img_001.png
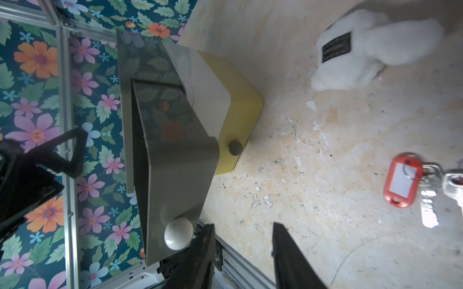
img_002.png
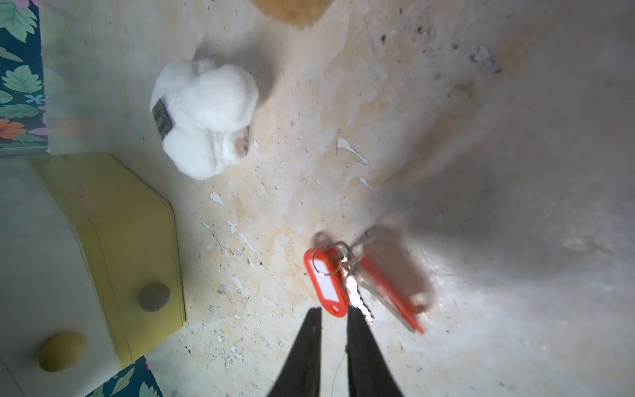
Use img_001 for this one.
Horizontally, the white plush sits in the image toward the right.
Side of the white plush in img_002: left.
